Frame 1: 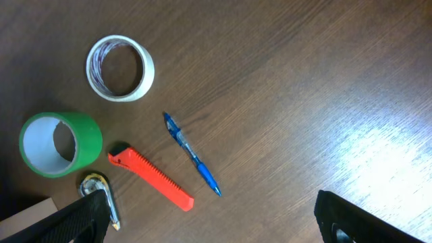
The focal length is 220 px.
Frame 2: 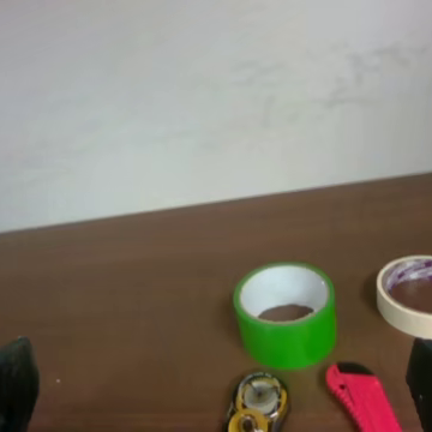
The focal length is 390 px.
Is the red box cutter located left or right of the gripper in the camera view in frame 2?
right
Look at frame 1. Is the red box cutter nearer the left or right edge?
left
